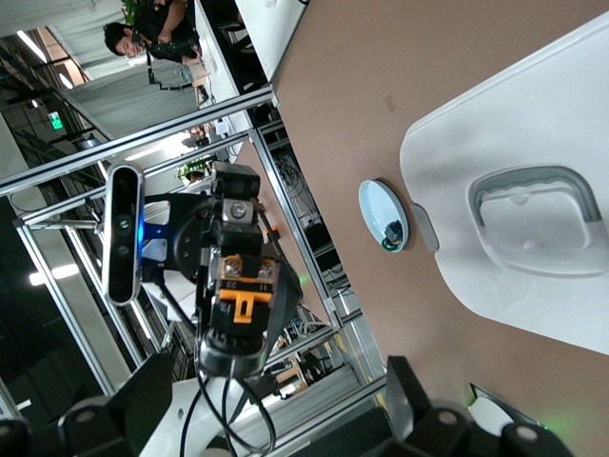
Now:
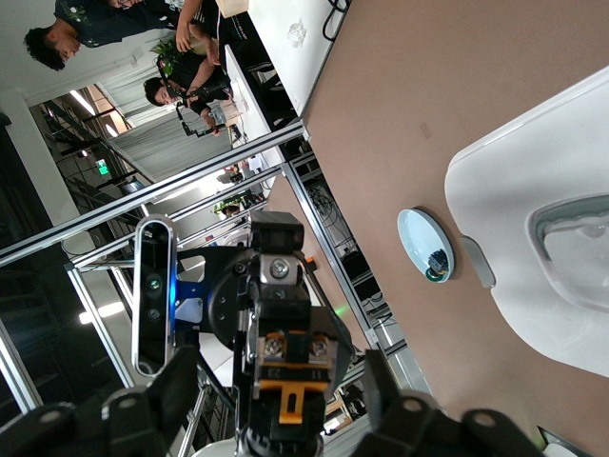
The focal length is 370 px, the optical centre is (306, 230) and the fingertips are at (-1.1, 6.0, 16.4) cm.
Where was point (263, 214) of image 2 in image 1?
[226, 166]
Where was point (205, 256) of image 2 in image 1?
[170, 201]
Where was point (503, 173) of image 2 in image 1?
[450, 144]
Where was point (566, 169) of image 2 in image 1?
[501, 142]
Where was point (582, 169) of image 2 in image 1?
[513, 143]
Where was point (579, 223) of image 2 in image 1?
[509, 192]
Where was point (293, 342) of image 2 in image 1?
[247, 263]
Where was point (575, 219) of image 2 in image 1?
[506, 188]
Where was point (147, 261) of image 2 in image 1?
[116, 203]
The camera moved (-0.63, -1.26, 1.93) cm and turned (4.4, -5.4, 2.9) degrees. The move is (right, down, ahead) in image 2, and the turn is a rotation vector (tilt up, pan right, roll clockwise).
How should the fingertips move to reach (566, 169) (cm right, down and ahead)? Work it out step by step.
In image 1: (501, 142)
Lens distortion: small
With the camera's turn undone = (501, 142) rotated by (-4.4, 5.4, -2.9) degrees = (540, 157)
Disparity in x = 540 - 566 = -26 px
Pixels from centre = 540 - 306 = 234 px
Depth = (focal length × move right - pixels from centre × move ahead) / disparity = (370 × (-0.63) - 234 × 1.93) / (-26) = (-233.1 - 451.62) / (-26) = -684.72 / (-26) = 26.3 cm
Right of the camera ≈ 18.7 cm
Down from the camera ≈ -4.3 cm
Offset = (right, down, depth) - fingertips = (18.7, -4.3, 26.3) - (-1.1, 6.0, 16.4) = (19.8, -10.3, 9.9) cm
Would the fingertips close on that exact spot? no
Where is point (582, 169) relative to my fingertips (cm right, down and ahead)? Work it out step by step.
In image 1: (513, 143)
Lens distortion: small
With the camera's turn undone = (513, 143) rotated by (-4.4, 5.4, -2.9) degrees = (553, 157)
Disparity in x = 553 - 582 = -29 px
Pixels from centre = 553 - 306 = 247 px
Depth = (focal length × move right - pixels from centre × move ahead) / disparity = (370 × (-0.63) - 247 × 1.93) / (-29) = (-233.1 - 476.71) / (-29) = -709.81 / (-29) = 24.5 cm
Right of the camera ≈ 18.5 cm
Down from the camera ≈ -4.0 cm
Offset = (right, down, depth) - fingertips = (18.5, -4.0, 24.5) - (-1.1, 6.0, 16.4) = (19.6, -10.0, 8.1) cm
Would the fingertips close on that exact spot? no
